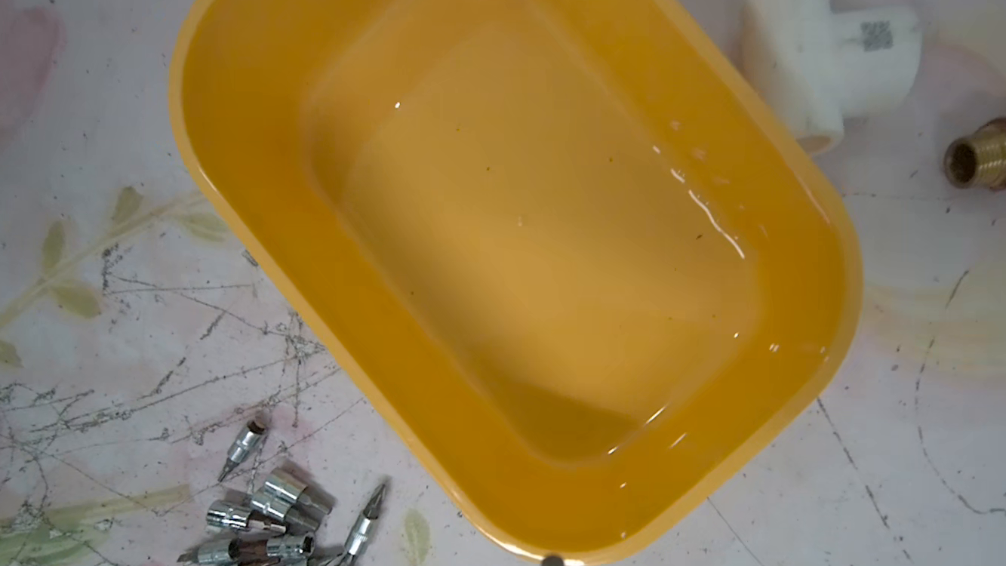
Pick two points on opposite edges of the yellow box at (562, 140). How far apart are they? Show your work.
Actual span ≈ 16.3 cm
Opposite edges: (324, 341), (697, 27)
Span in pixels = √((697 − 324)² + (341 − 27)²) = 488 px
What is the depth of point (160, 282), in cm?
25.8
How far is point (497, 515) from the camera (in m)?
0.19
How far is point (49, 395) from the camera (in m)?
0.27
